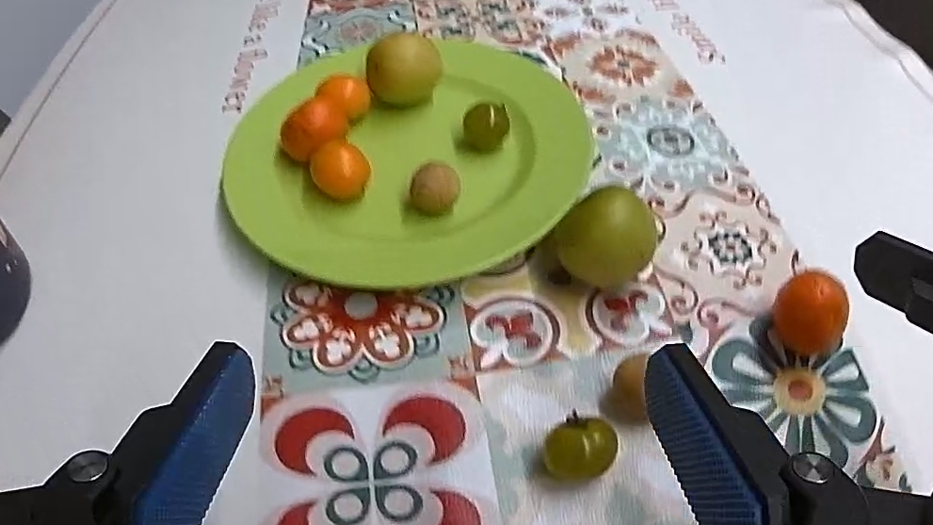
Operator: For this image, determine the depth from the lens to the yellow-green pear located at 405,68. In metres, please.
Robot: ~0.359 m
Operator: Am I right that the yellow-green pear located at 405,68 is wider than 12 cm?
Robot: no
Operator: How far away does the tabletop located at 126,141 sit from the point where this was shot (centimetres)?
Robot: ~39.1 cm
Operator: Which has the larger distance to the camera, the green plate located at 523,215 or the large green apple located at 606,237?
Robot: the green plate
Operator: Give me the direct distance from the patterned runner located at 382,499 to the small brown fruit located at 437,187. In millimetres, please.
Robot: ~157 mm
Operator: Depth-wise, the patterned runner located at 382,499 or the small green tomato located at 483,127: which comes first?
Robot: the patterned runner
